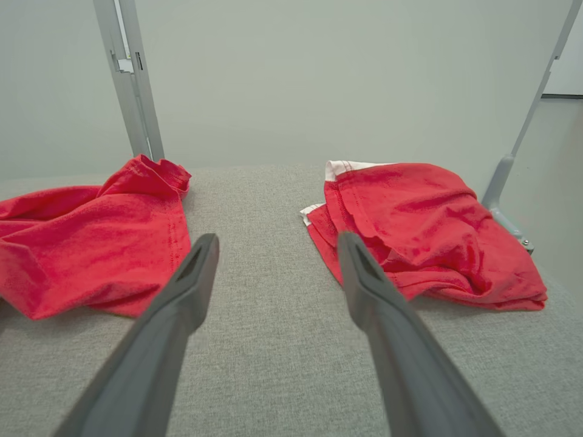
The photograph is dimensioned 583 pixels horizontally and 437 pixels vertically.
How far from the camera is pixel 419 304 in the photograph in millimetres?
244

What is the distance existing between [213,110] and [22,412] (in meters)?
0.648

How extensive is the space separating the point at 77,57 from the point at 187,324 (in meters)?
0.736

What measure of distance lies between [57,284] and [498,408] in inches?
12.06

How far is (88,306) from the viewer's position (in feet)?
0.690

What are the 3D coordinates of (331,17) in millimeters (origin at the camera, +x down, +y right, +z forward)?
(-420, 84, 623)

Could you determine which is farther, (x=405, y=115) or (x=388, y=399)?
(x=405, y=115)

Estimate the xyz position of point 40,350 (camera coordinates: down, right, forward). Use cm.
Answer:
(8.9, -16.8, 18.2)

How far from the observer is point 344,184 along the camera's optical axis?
31.8 centimetres

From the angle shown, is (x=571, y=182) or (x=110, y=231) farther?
(x=571, y=182)

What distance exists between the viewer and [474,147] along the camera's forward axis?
860 mm

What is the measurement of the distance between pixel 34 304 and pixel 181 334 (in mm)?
178

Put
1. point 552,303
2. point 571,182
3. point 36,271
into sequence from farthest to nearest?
point 571,182 > point 552,303 > point 36,271

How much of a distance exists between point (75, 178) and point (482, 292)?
0.498 m

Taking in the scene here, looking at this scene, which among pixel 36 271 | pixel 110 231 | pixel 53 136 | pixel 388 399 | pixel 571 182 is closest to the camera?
pixel 388 399

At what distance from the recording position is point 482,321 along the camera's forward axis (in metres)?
0.237

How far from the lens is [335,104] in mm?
727

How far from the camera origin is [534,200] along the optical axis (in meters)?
1.378

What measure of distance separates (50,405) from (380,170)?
1.045 feet

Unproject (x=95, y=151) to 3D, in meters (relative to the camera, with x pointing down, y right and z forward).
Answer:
(-0.162, -0.472, 0.677)

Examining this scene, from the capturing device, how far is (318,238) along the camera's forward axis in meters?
0.297

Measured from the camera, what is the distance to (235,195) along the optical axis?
366 mm
